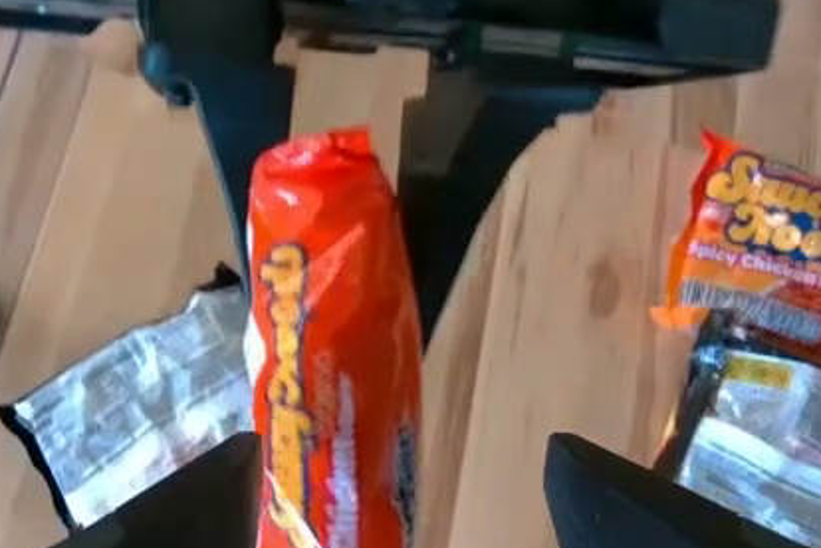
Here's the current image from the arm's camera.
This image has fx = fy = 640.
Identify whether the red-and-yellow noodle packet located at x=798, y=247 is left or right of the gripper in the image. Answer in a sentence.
For alignment with the red-and-yellow noodle packet located at x=798, y=247, the direction of travel is right.
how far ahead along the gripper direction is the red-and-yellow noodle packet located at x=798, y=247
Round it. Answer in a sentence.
The along-axis distance from the fingertips to the red-and-yellow noodle packet located at x=798, y=247 works out to 24 cm.
